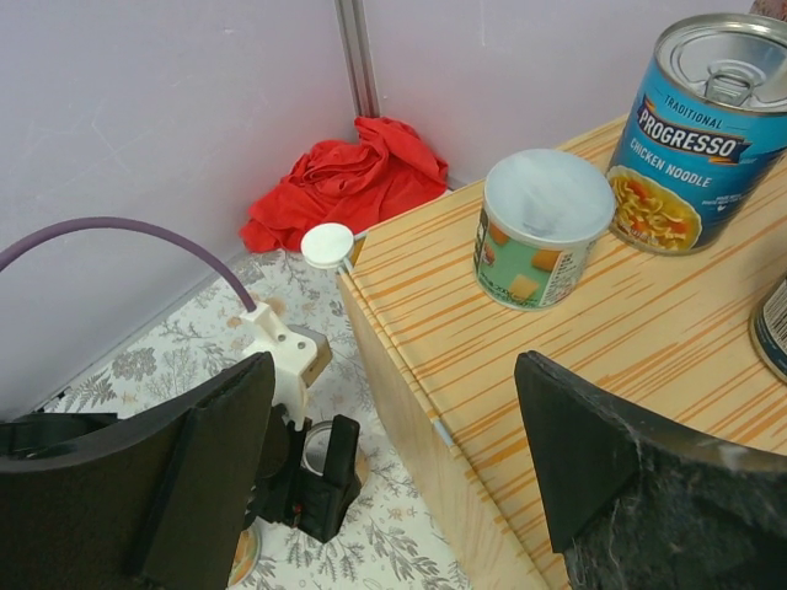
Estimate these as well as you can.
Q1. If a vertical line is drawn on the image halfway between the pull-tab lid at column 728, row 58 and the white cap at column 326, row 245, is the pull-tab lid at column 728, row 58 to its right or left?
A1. right

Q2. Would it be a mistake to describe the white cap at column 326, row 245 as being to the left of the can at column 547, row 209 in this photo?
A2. no

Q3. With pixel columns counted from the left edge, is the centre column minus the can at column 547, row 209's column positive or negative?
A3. negative

